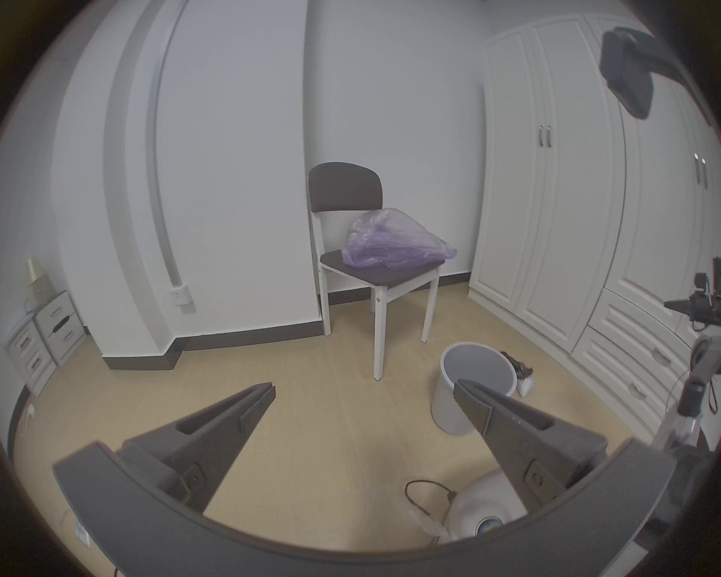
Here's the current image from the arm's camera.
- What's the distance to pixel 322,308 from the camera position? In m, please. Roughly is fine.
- 0.96 m
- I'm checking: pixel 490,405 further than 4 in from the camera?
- no
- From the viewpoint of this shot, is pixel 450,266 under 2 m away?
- yes
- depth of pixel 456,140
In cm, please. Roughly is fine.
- 102 cm
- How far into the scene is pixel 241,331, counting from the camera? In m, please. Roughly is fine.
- 0.85 m
